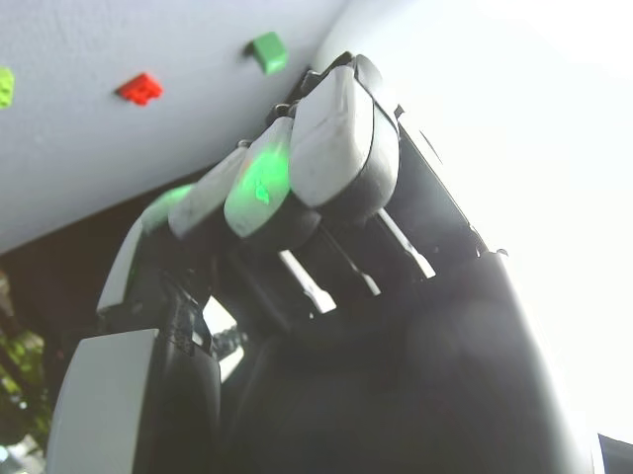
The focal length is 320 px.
measured depth of the spot at <137, 203>:
67.7 centimetres
sensor-to-spot at <120, 48> distance:
29.5 centimetres
distance from the spot at <39, 101> to the spot at <206, 85>:
20.3 centimetres
